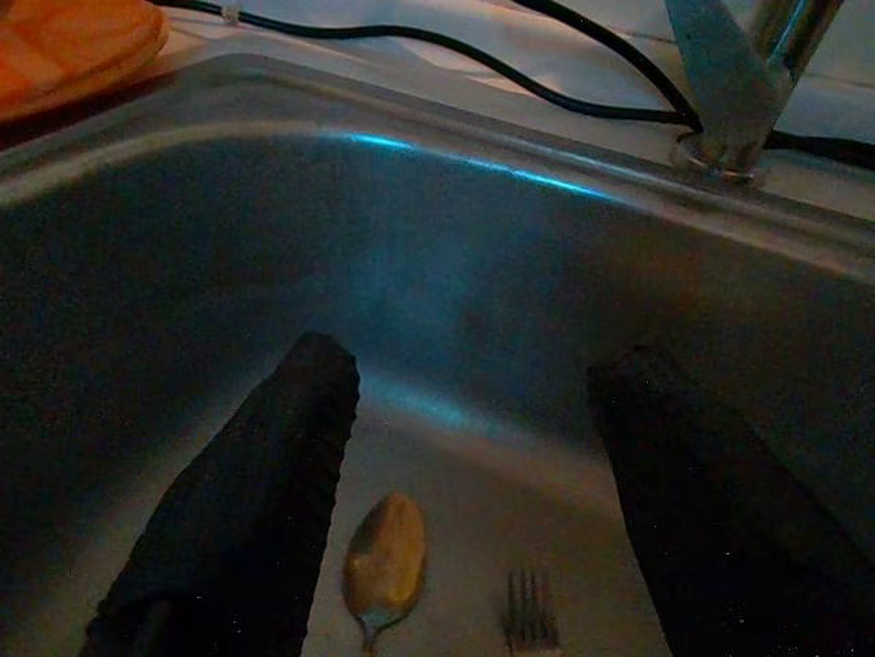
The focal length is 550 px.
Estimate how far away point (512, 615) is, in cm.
27.5
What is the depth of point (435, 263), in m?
0.290
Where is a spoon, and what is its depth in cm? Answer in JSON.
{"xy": [384, 568], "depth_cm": 27.4}
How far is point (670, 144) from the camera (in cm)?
27.9
